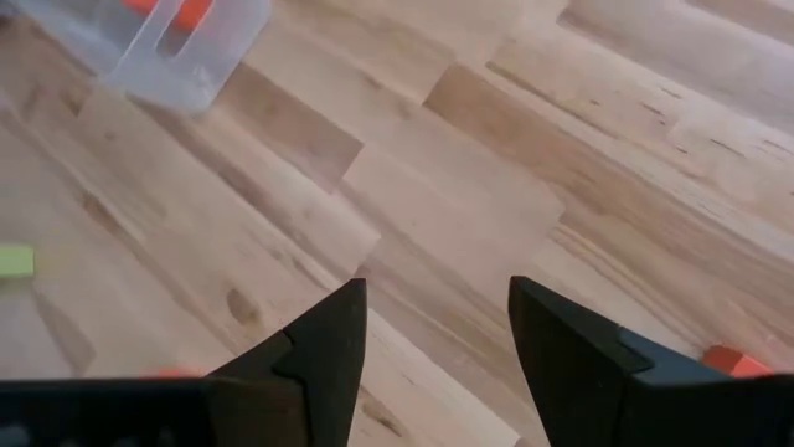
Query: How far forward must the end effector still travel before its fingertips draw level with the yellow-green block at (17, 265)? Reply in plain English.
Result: Looking down the gripper's axis, the fingertips are behind the yellow-green block at (17, 265) by 0.227 m.
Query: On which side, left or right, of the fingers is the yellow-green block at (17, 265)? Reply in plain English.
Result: Compared with the jaws, the yellow-green block at (17, 265) is off to the left.
